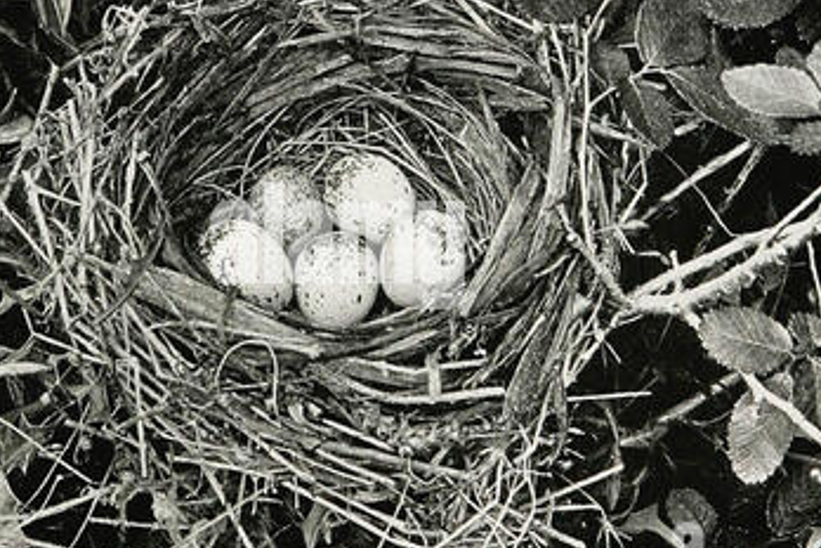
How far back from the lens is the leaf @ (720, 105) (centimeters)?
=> 43.1 cm or so.
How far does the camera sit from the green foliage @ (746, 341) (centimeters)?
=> The green foliage @ (746, 341) sits about 42.0 cm away.
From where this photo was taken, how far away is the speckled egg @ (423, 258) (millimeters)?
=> Somewhere near 462 mm.
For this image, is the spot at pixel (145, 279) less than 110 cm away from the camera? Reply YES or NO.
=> YES
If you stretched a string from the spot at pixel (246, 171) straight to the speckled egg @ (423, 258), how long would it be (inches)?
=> Approximately 1.9 in.
